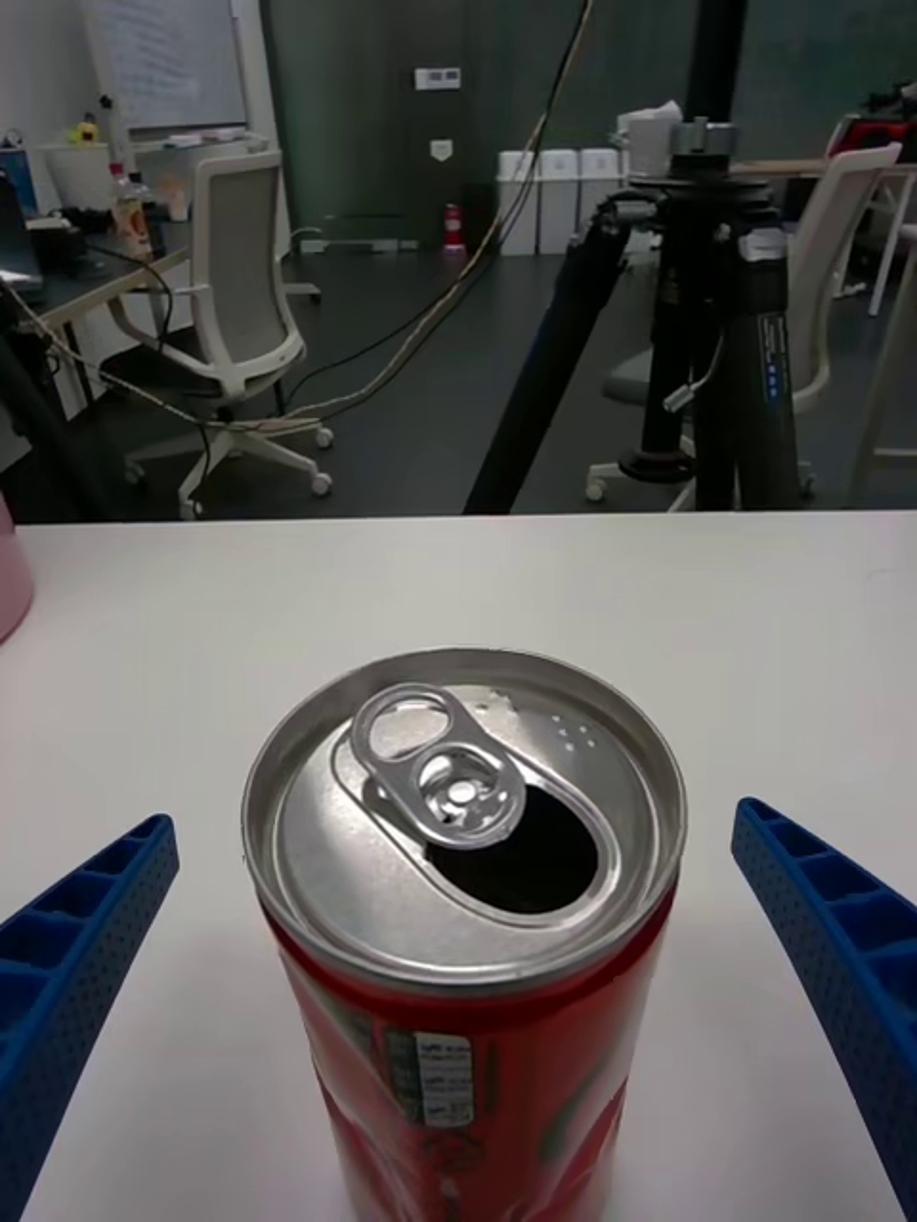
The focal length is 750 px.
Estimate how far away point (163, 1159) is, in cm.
14.7
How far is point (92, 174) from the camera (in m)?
2.252
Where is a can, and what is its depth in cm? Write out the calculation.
Pixel: (469, 919)
Edge pixels: (274, 934), (663, 934)
Apparent size = 663 - 274 = 389 px
True size: about 4.2 cm
Depth = focal length * true size / apparent size = 750 * 4.2 / 389 = 8.1 cm
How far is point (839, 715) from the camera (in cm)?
24.6
